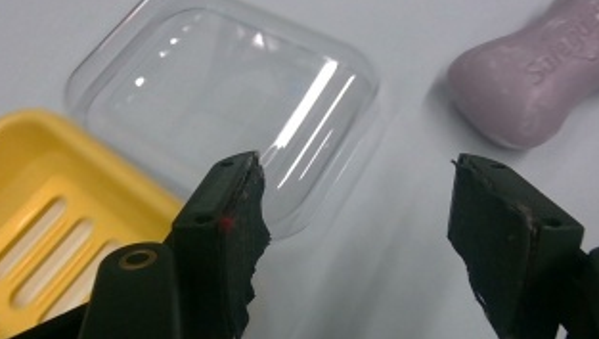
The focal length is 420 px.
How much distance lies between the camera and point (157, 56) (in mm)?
219

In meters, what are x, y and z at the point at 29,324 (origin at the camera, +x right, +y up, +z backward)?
(-0.103, -0.059, -0.161)

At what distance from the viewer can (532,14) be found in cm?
20.5

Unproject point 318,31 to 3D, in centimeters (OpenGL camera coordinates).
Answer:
(1.0, 7.1, -21.3)

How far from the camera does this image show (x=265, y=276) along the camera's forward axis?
167 mm

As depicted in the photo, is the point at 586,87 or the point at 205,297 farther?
the point at 586,87

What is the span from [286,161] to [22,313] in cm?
12.0

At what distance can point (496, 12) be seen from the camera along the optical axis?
20.8 cm

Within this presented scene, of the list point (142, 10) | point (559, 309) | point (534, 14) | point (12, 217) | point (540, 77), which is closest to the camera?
point (559, 309)

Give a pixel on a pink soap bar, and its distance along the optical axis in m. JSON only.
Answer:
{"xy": [557, 60], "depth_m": 0.156}

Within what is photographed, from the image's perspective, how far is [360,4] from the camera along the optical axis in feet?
0.717

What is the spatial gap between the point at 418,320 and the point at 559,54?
0.383 ft

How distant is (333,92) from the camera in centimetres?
19.7

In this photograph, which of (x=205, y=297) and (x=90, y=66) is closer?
(x=205, y=297)

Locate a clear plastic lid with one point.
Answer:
[221, 87]

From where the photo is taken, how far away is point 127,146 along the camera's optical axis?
0.200 meters

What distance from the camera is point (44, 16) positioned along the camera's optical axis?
0.791 ft

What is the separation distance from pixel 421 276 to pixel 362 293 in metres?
0.024

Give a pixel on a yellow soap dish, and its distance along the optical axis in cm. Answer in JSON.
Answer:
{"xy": [20, 221], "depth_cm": 17.8}

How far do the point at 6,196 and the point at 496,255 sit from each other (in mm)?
189
